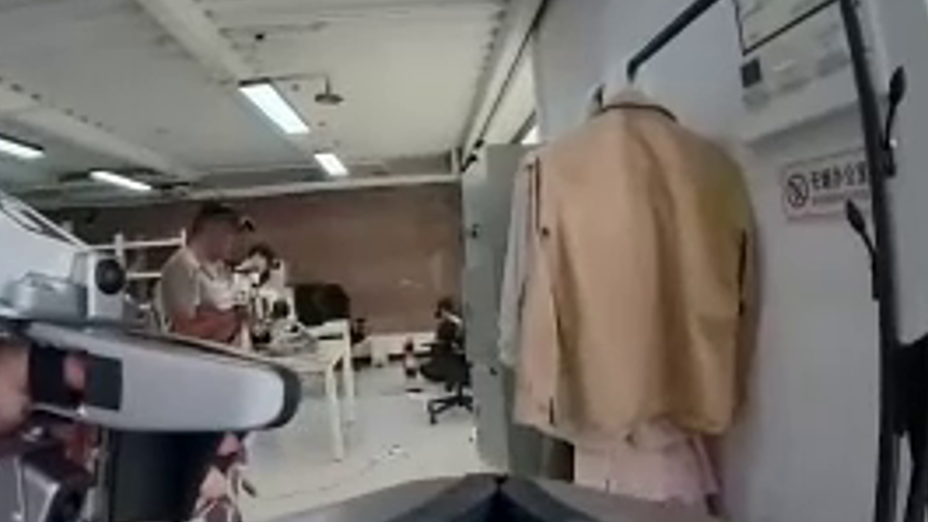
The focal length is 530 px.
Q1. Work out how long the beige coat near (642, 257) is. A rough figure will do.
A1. approximately 73 centimeters

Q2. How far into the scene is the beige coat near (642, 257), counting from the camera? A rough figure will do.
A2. approximately 114 centimeters

